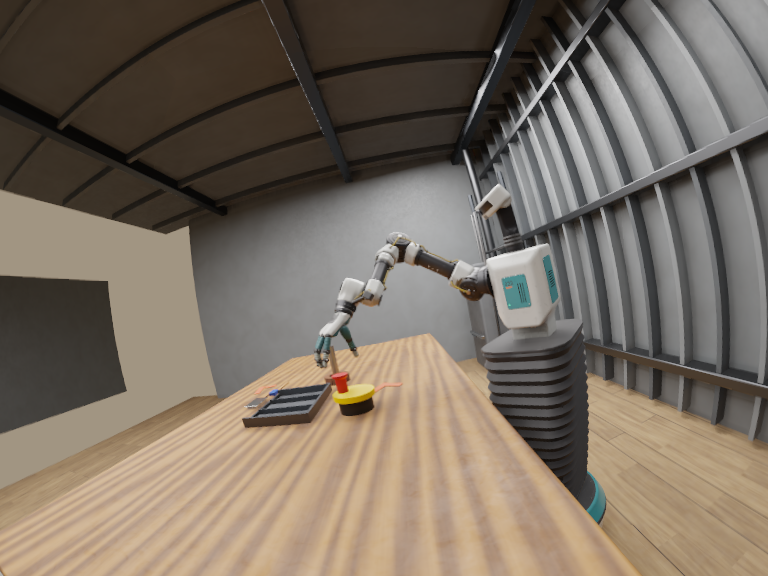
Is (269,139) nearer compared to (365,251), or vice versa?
(269,139)

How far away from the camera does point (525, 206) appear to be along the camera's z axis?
11.250ft

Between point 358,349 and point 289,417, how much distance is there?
131.5 centimetres

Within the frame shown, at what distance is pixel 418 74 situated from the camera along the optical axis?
2.448 metres

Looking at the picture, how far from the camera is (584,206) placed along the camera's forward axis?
2082 mm

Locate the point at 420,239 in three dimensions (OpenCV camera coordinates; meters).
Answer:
(0.542, -0.720, 4.500)

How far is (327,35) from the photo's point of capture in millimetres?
1754

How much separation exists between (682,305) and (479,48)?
8.552 feet

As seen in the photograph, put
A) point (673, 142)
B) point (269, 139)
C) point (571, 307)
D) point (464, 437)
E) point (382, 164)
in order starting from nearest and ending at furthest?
point (464, 437)
point (673, 142)
point (571, 307)
point (269, 139)
point (382, 164)

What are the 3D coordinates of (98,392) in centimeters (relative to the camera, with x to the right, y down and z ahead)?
(-693.3, 253.8, 485.1)

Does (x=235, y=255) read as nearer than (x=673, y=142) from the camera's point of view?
No

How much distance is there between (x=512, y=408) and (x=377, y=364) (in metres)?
0.799

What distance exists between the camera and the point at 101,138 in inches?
71.66

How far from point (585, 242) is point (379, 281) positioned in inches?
84.85

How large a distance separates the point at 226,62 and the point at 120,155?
1627 mm

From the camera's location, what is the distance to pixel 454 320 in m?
4.457

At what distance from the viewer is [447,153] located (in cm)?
448.2

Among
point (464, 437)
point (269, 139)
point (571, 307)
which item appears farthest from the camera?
point (269, 139)

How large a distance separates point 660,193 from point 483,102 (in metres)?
2.141

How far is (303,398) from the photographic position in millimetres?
1089

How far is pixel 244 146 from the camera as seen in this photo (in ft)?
10.023

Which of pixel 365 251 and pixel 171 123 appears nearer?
pixel 171 123

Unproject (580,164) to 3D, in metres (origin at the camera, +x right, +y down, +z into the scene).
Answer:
(1.693, -1.064, 2.123)
